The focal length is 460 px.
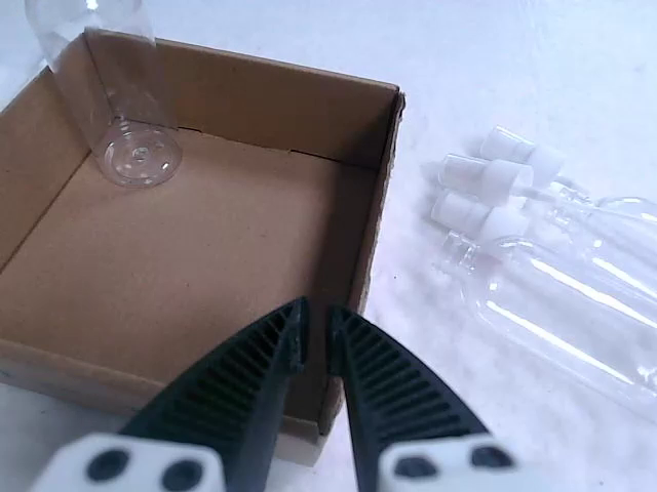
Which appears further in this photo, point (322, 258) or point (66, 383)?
point (322, 258)

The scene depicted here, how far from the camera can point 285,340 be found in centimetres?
12.0

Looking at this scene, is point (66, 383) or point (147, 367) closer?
point (66, 383)

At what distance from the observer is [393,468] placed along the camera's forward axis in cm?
7.2

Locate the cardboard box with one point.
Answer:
[258, 98]

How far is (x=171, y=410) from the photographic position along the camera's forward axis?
9.0 cm

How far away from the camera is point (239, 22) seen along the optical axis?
31.2cm

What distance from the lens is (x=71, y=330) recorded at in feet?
0.621

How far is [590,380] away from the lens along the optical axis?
195 mm

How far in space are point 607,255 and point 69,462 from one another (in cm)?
23.5

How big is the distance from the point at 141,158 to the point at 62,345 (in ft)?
0.308

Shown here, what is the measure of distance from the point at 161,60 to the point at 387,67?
0.142 m

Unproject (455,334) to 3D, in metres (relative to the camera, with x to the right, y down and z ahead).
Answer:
(0.051, 0.038, 0.201)

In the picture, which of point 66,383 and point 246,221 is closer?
point 66,383

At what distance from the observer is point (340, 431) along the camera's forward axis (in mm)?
175

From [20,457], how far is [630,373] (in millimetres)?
241

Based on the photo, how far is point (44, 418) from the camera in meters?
0.171

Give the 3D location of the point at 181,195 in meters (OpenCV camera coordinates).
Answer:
(-0.078, -0.025, 0.230)
